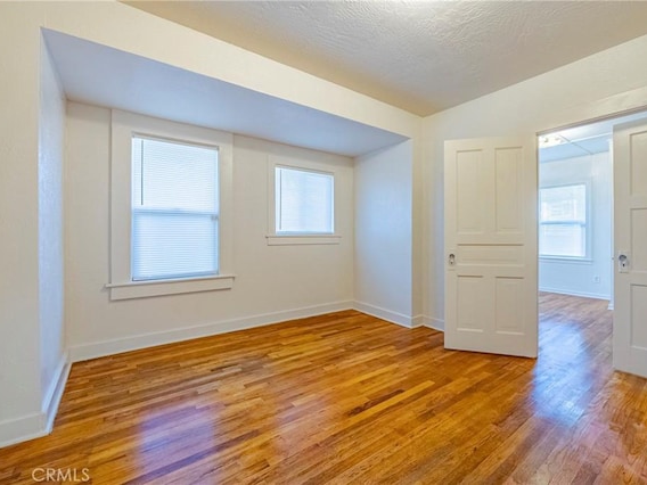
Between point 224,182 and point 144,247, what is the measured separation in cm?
110

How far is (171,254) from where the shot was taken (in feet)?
10.8

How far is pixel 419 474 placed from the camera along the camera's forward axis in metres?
1.41

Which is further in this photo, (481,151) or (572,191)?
(572,191)

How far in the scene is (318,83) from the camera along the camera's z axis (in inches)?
114

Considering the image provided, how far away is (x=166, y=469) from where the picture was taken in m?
1.48

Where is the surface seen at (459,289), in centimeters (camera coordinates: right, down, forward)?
(142, 49, 303)

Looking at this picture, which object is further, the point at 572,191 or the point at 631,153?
the point at 572,191

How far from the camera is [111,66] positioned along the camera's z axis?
2.20m

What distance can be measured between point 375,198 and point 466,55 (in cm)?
206

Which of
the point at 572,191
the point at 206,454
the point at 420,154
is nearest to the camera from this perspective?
the point at 206,454

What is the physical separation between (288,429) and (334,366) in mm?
906

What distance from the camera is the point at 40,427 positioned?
1753 mm

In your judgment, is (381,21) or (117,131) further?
(117,131)

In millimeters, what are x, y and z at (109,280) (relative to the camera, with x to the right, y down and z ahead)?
(-2035, 367, 2938)

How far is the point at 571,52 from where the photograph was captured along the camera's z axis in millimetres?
2413

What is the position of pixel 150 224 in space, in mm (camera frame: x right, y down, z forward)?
(-1777, -181, 3161)

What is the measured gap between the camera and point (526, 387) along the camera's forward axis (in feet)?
7.19

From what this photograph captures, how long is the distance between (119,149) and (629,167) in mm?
4560

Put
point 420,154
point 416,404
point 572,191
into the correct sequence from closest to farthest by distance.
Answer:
1. point 416,404
2. point 420,154
3. point 572,191

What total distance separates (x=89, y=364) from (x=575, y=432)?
3665mm

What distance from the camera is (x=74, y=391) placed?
2.24m

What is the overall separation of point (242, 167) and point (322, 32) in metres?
1.87
